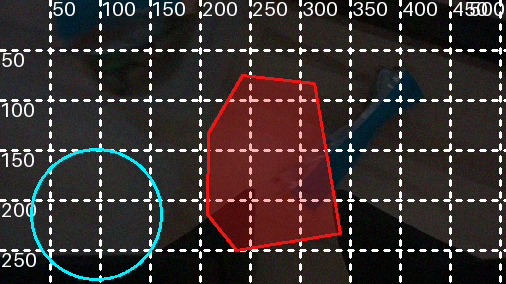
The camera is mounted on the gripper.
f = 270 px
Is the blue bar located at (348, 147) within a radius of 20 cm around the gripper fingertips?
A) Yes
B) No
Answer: A) Yes
